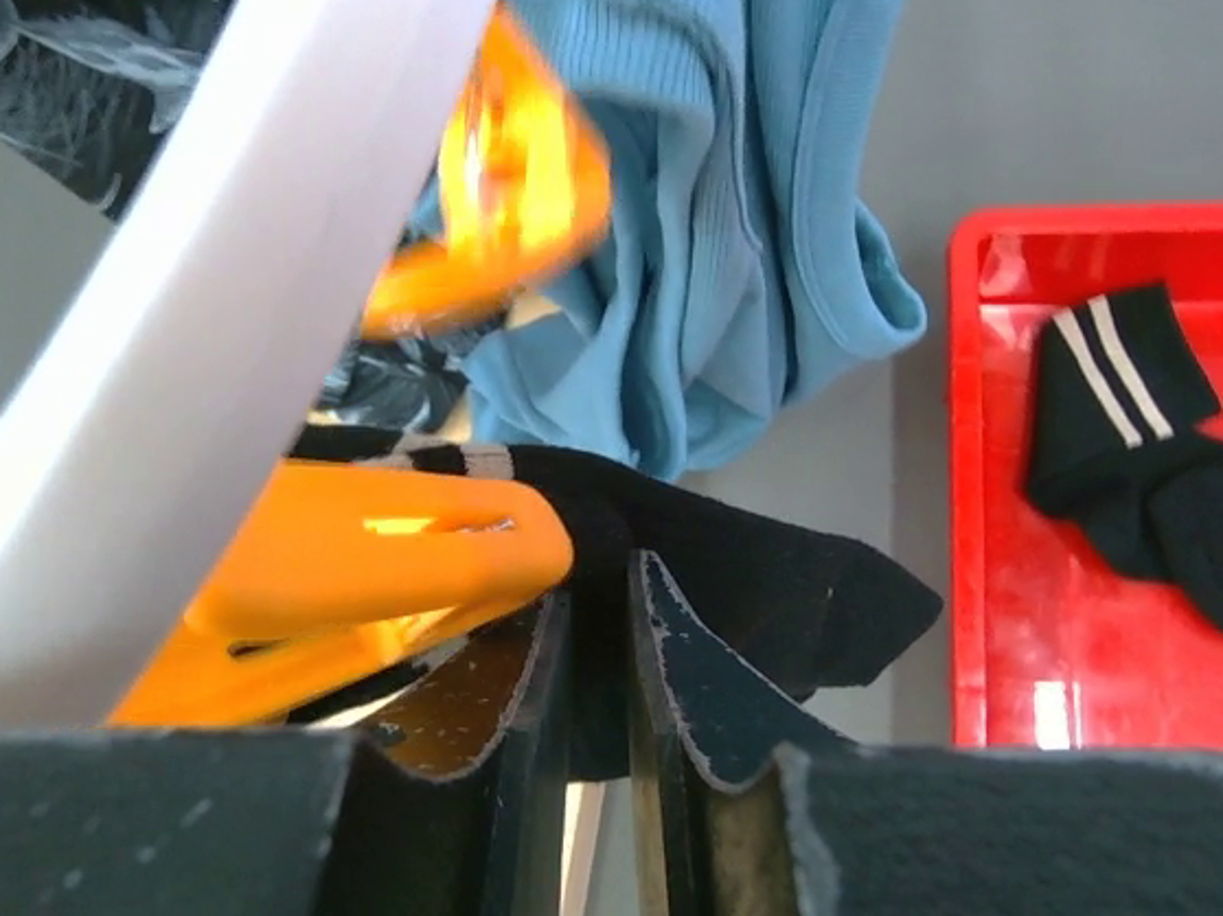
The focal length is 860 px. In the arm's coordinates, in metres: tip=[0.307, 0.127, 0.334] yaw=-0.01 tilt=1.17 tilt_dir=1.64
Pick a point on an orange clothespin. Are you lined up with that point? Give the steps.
Orange clothespin: pixel (356, 566)
Spot straight below the gripper: (600, 569)
Error right in the picture ≈ -0.012 m
Error up in the picture ≈ -0.009 m
Picture right, in the arm's axes = (cos(yaw), sin(yaw)) = (cos(-0.01), sin(-0.01)) = (1.000, -0.010)
Picture up, in the arm's axes = (-sin(yaw), cos(yaw)) = (0.010, 1.000)
Move = error right × picture right + error up × picture up = -0.012 × (1.000, -0.010) + (-0.009) × (0.010, 1.000) = (-0.012, -0.009) m
New position = tip + move = (0.307, 0.127) + (-0.012, -0.009) = (0.295, 0.118) m
Length of the move = √((-0.012)² + (-0.009)²) = 0.015 m
Lined up (within 0.02 m)? 0.015 < 0.02, so yes
